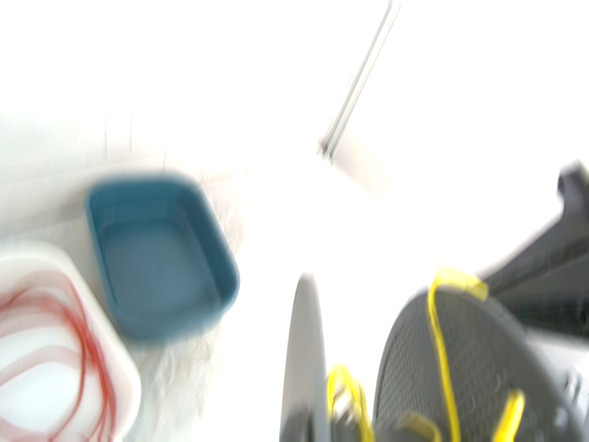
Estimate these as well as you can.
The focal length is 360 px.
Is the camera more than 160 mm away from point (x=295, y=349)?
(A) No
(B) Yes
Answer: A
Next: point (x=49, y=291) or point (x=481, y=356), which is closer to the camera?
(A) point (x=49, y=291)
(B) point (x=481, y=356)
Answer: B
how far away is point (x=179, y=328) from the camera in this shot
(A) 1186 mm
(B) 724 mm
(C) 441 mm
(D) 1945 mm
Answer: C
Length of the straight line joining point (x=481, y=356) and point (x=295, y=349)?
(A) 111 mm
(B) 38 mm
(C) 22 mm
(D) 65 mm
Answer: D
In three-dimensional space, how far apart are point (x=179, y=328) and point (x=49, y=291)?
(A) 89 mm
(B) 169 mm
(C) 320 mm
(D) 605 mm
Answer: B
